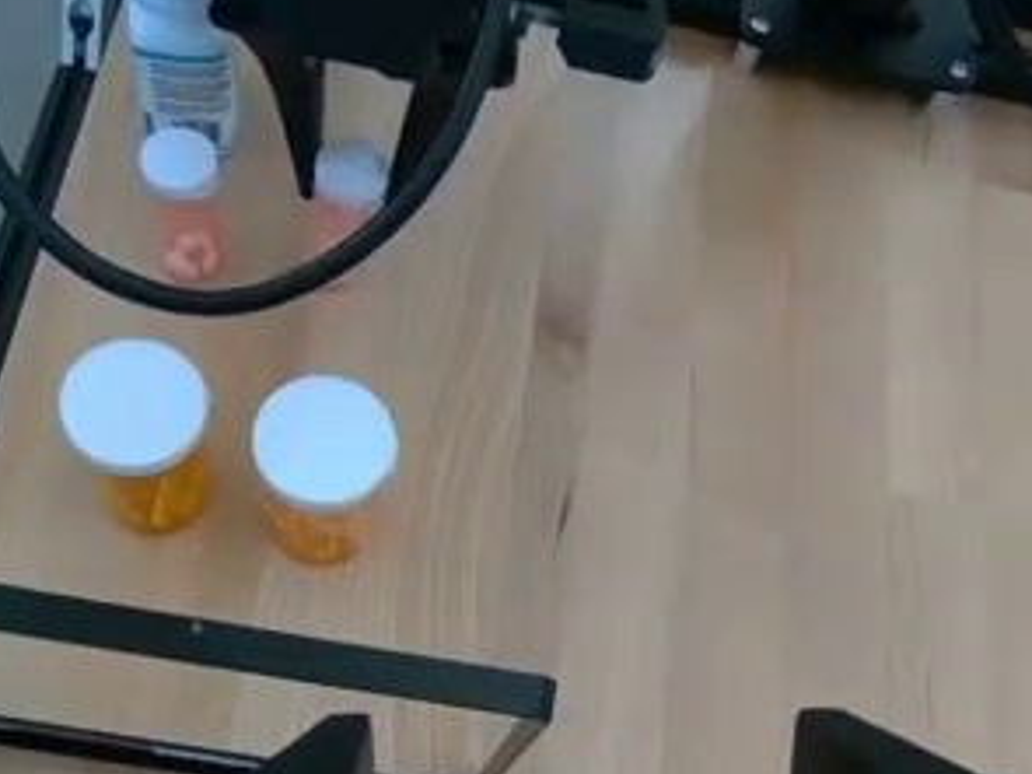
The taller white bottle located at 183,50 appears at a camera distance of 0.41 metres.
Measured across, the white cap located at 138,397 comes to 0.04 metres.
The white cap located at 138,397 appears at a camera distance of 0.35 metres.
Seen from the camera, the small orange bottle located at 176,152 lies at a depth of 0.39 metres.
